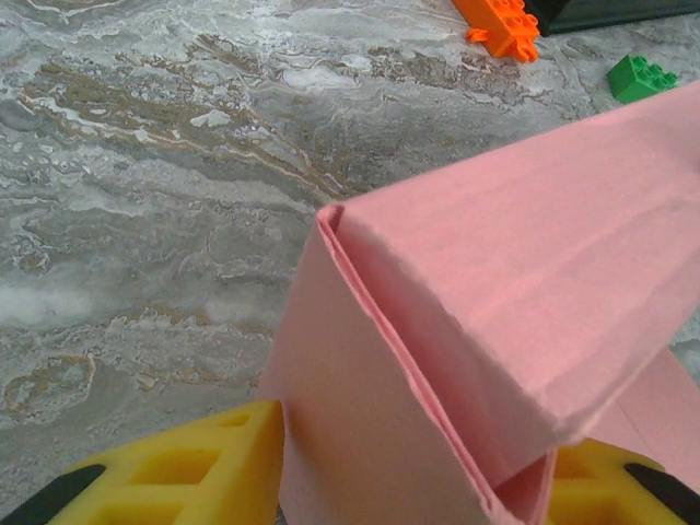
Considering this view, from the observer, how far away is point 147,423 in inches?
4.91

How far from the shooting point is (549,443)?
0.060m

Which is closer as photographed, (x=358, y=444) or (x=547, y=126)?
(x=358, y=444)

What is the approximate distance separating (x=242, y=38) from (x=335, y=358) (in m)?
0.189

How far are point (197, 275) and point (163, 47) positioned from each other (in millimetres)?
109

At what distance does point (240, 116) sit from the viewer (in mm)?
186

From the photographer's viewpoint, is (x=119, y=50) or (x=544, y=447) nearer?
(x=544, y=447)

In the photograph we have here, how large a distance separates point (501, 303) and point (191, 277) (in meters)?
0.112

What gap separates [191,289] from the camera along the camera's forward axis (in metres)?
0.146

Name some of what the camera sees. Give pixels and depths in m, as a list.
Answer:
- paper box (492, 284): 0.072 m

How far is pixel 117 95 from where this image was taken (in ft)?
0.550

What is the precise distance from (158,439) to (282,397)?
0.029 metres

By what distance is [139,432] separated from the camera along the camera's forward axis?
12.3 cm

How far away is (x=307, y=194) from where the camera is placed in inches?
7.15

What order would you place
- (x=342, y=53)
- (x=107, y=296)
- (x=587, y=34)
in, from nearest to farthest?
(x=107, y=296), (x=342, y=53), (x=587, y=34)

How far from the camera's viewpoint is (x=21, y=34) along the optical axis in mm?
163

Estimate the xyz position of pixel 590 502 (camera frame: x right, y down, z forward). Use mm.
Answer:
(32, 32, 57)

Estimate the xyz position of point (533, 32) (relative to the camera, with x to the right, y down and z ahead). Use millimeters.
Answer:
(119, -154, 284)
